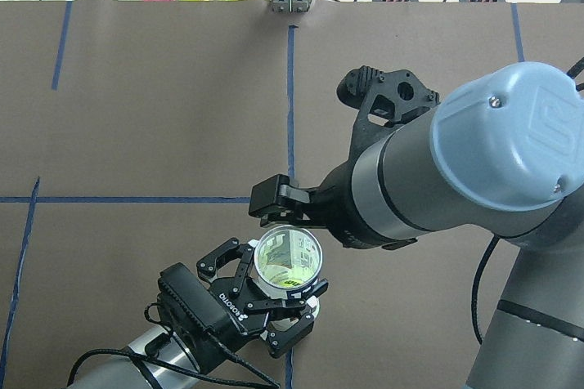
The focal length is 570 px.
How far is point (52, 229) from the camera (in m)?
0.875
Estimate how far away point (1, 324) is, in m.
0.822
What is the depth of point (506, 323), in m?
0.363
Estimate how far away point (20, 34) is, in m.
1.011
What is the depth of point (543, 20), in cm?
102.9
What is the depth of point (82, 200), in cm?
89.3
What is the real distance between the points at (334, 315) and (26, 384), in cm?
44.0
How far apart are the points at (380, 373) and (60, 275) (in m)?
0.491
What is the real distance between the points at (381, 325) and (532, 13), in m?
0.654
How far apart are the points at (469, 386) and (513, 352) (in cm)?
4.1
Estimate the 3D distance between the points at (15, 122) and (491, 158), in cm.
87.8
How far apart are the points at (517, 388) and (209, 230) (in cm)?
61.4
